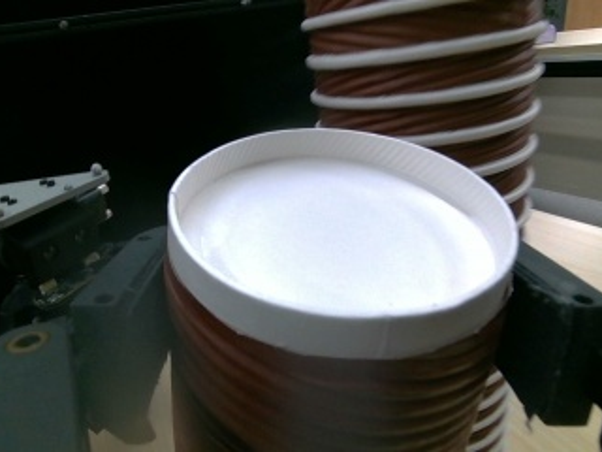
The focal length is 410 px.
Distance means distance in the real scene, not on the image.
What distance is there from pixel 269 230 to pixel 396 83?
0.09m

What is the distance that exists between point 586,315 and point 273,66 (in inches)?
53.63

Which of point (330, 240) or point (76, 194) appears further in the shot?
point (76, 194)

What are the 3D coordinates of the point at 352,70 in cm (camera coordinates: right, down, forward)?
(1.9, -5.9, 15.5)

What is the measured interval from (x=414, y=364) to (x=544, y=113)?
167.0 cm

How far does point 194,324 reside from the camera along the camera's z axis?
70 millimetres

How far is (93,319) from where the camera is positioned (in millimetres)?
68

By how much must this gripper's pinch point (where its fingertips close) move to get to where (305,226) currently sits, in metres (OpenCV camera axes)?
(-0.003, -0.006, -0.027)

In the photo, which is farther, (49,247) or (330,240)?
(49,247)

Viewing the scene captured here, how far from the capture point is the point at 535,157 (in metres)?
1.53

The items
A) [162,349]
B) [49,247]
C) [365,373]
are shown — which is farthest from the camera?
[49,247]

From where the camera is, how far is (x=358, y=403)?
0.07 m

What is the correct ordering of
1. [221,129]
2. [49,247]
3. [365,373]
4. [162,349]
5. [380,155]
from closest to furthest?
[365,373], [162,349], [380,155], [49,247], [221,129]

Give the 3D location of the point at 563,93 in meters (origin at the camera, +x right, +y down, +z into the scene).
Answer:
(0.863, -0.438, 1.375)

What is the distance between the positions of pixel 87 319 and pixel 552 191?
5.663ft

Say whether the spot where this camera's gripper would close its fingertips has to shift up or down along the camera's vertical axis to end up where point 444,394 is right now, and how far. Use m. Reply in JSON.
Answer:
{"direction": "down", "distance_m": 0.022}

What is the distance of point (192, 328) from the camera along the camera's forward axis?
0.231 ft

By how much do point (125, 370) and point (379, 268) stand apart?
0.163 ft

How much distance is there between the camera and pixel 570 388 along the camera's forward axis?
75 millimetres

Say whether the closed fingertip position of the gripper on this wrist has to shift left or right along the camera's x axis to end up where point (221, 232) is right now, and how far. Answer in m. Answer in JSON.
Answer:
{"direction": "left", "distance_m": 0.020}

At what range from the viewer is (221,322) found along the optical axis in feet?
0.21

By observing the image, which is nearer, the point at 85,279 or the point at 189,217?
the point at 189,217

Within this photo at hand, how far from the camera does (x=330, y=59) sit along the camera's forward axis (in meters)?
0.16

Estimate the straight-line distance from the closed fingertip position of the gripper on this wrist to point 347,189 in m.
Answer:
0.02

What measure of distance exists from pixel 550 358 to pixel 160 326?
2.91 inches

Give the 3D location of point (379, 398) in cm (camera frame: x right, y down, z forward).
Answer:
(1.2, 2.7, 6.5)

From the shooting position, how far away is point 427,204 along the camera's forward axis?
3.72 inches
